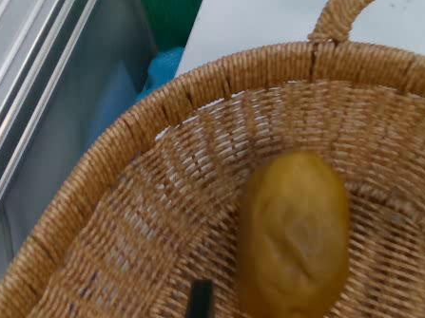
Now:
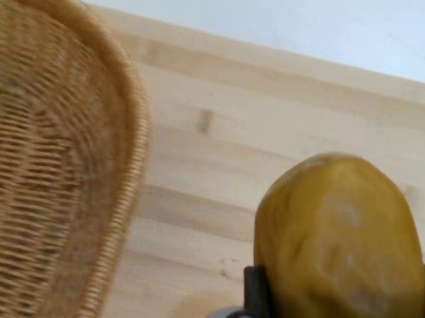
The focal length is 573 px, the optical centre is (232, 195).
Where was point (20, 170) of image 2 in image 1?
[412, 315]
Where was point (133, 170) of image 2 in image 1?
out of view
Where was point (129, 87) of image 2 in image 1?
out of view
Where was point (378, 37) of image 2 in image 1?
out of view
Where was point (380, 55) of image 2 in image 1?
out of view
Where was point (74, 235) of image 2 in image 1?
out of view
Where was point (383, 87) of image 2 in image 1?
out of view
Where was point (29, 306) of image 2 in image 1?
out of view
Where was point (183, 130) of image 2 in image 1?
out of view
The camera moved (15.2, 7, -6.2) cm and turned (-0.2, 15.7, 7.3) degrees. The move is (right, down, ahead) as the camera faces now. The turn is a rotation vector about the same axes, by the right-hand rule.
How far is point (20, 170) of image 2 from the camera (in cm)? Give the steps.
In image 1: (412, 315)
Lens distortion: small
With the camera's turn undone = (412, 315) rotated by (0.2, -15.7, -7.3) degrees = (263, 294)
Shift in x = 263 - 20 = 243 px
Pixels from centre = 263 - 232 = 31 px
Depth = (focal length × move right - pixels from centre × move ahead) / shift = (573 × 15.2 - 31 × (-6.2)) / 243 = (8709.6 - (-192.2)) / 243 = 8901.8 / 243 = 36.6 cm
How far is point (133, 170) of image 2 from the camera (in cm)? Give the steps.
In image 1: out of view, so can't triangulate
Depth by eye ≈ 30.6 cm
